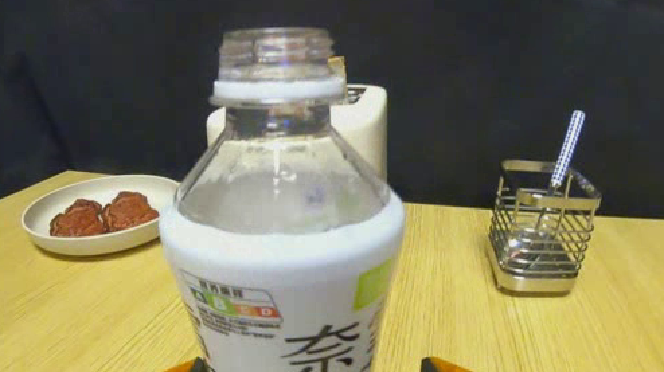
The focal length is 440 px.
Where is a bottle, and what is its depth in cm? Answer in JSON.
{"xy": [284, 222], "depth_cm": 8.4}
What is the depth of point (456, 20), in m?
0.437
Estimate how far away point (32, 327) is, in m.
0.288
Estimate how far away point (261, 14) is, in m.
0.506
